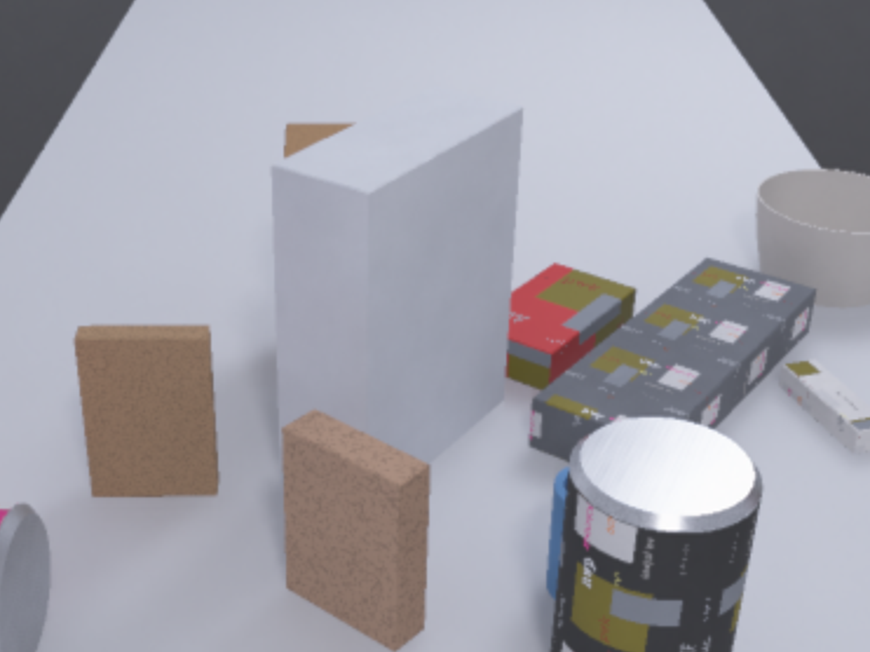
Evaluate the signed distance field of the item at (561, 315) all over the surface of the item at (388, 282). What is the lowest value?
23 millimeters

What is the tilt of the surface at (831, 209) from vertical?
11°

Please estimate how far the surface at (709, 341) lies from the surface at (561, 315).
88 millimeters

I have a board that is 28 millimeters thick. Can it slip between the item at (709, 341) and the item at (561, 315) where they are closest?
nope

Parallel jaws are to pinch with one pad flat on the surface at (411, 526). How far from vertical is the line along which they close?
90°

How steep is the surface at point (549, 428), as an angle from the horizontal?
90°

